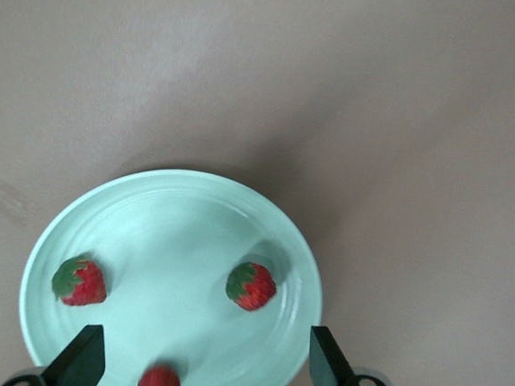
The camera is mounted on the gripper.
Input: how much do we shift the wrist sideways to center the fingers on the mint-green plate located at [165, 208]
A: left: 3.3 centimeters B: right: 3.3 centimeters
Output: A: left: 3.3 centimeters
Input: How far above or below the gripper's pointing line does the mint-green plate located at [165, 208] sit in the in-hand camera?
A: up: 5.2 centimeters B: down: 5.2 centimeters
Output: A: up: 5.2 centimeters
